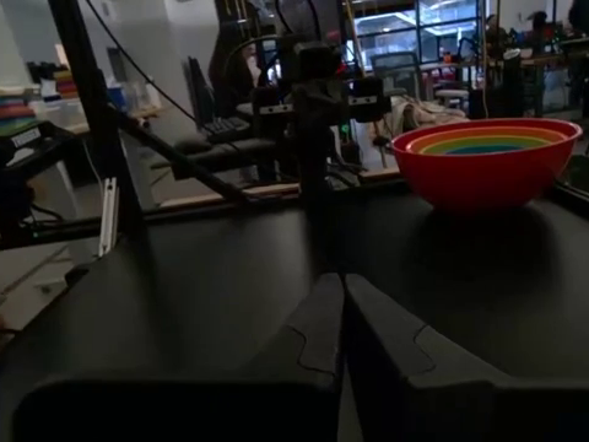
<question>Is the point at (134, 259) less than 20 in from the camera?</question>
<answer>No</answer>
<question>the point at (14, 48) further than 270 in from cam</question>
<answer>No</answer>
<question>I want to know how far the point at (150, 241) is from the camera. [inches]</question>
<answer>Relative to the camera, the point at (150, 241) sits at a depth of 27.5 in.</answer>
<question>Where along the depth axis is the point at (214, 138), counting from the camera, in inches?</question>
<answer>The camera depth at the point at (214, 138) is 46.7 in.</answer>
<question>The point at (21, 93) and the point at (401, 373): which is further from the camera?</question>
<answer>For the point at (21, 93) versus the point at (401, 373), the deeper object is the point at (21, 93).</answer>
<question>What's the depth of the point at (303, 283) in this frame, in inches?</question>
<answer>The camera sees the point at (303, 283) at a depth of 18.6 in.</answer>
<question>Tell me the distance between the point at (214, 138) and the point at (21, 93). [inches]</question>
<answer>The straight-line distance between the point at (214, 138) and the point at (21, 93) is 61.5 in.</answer>
